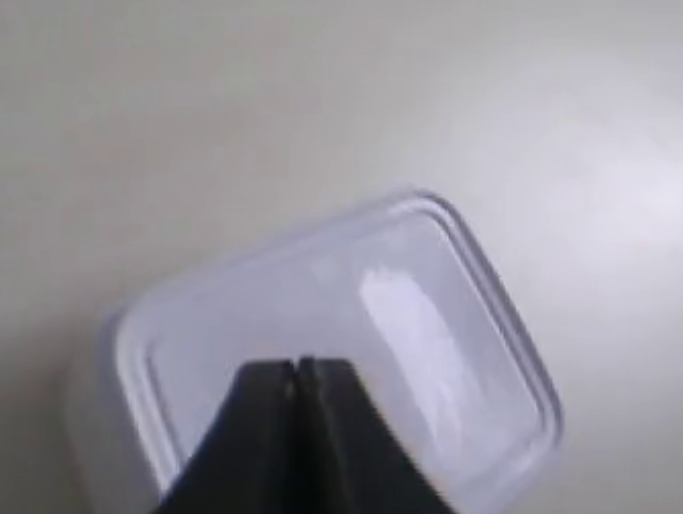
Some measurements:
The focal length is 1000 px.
Q: I need to know: is the container at pixel [433, 315] over 26 cm from the camera? Answer yes or no.
A: yes
Q: In this picture, how far from the camera is the spot at pixel [580, 215] in centimeters? Just the number.
A: 60.1
Q: Which has the lower depth value, the spot at pixel [677, 11] or the spot at pixel [257, 402]?
A: spot at pixel [257, 402]
